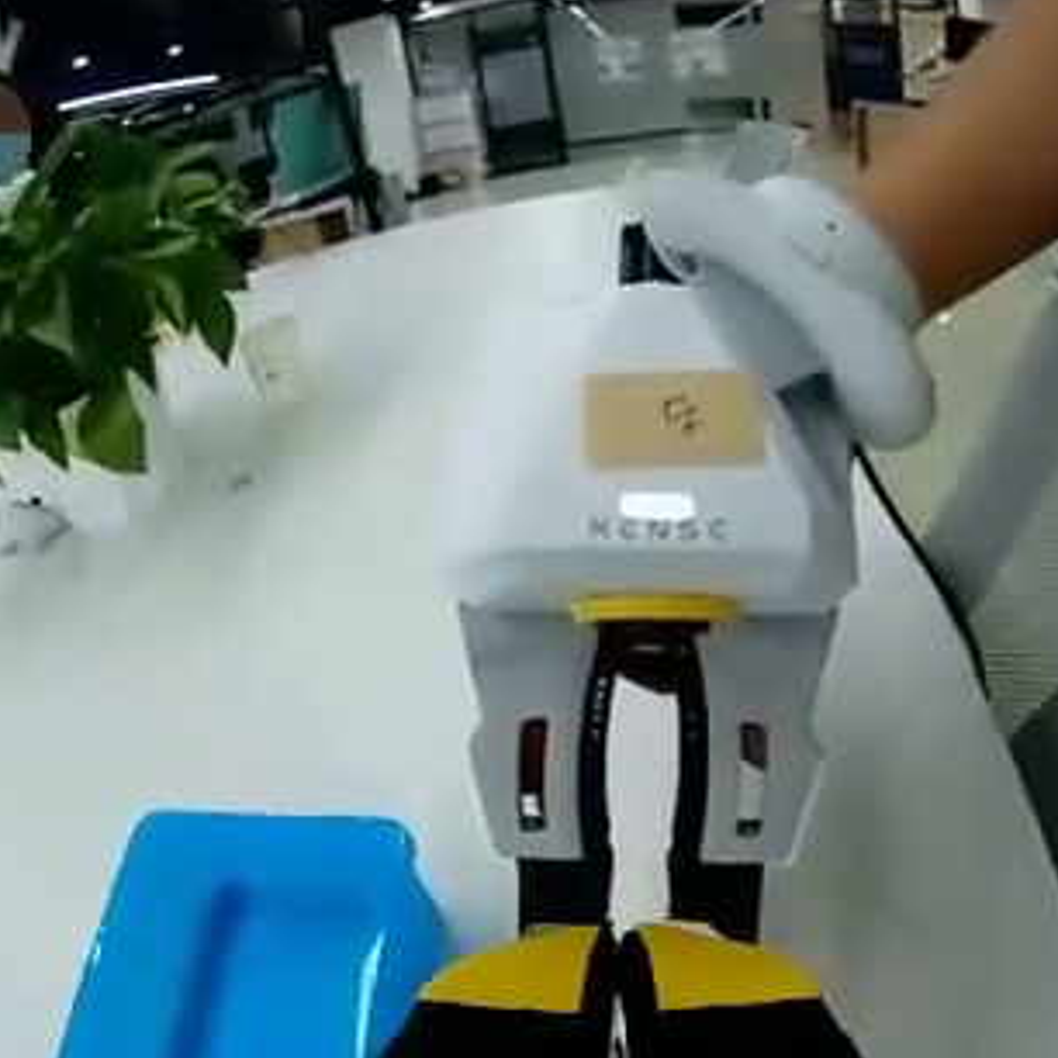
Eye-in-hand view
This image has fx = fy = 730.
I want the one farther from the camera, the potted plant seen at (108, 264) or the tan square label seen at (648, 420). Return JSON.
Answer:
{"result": "potted plant"}
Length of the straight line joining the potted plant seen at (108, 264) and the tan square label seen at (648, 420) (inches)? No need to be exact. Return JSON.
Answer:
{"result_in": 20}
